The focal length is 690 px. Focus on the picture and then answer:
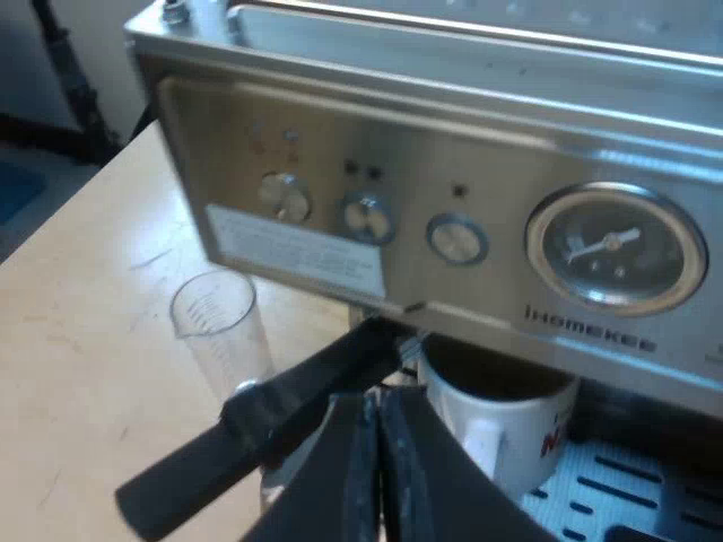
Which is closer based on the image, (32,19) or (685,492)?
(685,492)

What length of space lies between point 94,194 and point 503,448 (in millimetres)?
513

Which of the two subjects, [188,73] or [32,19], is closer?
[188,73]

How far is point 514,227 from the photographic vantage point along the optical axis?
195mm

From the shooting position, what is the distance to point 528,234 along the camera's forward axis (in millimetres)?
194

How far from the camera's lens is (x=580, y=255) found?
0.639 ft

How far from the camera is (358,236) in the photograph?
8.86 inches

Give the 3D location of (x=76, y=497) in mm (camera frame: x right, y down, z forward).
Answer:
(-196, 142, 461)

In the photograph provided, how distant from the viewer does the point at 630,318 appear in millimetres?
201

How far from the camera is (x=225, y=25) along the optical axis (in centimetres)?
20.7

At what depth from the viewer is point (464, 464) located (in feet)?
0.28

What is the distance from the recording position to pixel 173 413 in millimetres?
499

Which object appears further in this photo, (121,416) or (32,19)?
(32,19)

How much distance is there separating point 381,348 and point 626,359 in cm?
9.8

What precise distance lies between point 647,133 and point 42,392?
0.49 m

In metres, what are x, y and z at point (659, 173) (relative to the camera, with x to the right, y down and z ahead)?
(0.068, -0.026, 0.165)

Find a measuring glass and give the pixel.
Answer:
[221,322]

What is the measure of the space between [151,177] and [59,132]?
136.1 cm
